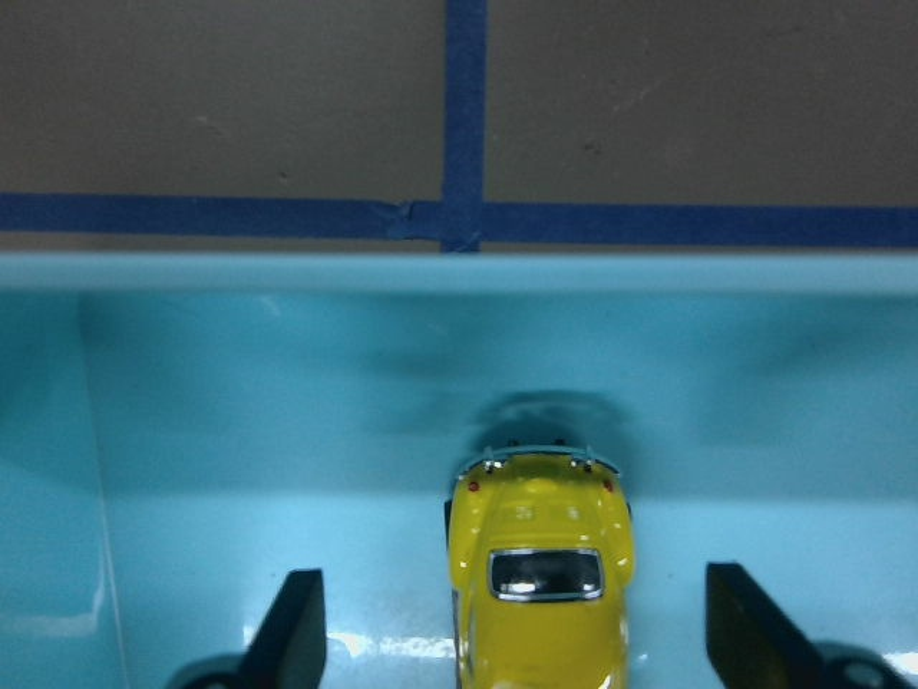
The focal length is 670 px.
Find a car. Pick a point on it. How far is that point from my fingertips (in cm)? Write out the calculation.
Where the fingertips would meet: pixel (510, 585), depth ≈ 16.0 cm
Car: pixel (537, 516), depth ≈ 15.5 cm
Forward = object depth − fingertip depth = 15.5 − 16.0 = -0.5 cm
Right of the fingertips ≈ 0.6 cm
Down from the fingertips ≈ -1.8 cm
Straight-line distance = √(forward² + right² + down²) = √((-0.5)² + 0.6² + (-1.8)²) = 2.0 cm
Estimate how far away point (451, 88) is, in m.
0.167
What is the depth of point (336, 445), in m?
0.186
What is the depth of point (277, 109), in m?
0.170
